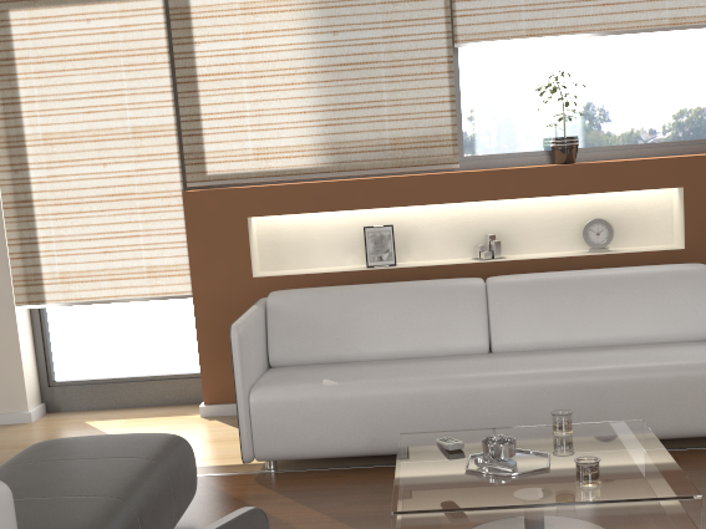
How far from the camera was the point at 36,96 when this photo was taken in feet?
19.3

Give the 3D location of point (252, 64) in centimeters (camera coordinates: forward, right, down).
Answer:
(579, -52, -103)

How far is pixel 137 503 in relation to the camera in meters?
3.47

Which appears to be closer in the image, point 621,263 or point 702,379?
point 702,379

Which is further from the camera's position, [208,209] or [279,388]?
[208,209]

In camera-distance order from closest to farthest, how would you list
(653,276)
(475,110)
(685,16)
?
(653,276)
(685,16)
(475,110)

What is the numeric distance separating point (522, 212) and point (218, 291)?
1.68 meters

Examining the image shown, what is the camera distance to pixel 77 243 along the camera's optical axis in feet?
19.5

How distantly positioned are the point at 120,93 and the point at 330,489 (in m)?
2.55

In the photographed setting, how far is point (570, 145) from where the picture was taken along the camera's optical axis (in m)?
5.73

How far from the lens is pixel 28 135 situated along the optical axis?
19.4 feet

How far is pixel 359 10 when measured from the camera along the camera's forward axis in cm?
573

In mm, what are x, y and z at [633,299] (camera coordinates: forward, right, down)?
(5115, 1305, 162)

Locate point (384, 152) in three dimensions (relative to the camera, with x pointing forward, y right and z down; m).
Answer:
(5.79, 0.16, -0.58)

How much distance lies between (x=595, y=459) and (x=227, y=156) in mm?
3118

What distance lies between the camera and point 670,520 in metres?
3.13

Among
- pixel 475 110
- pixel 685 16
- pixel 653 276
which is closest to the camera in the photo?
pixel 653 276

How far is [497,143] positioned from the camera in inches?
237

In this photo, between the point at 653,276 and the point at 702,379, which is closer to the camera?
the point at 702,379

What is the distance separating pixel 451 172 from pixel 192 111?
1385 mm

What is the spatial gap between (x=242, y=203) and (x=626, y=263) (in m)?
2.02

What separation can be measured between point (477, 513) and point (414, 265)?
274 cm

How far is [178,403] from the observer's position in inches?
246
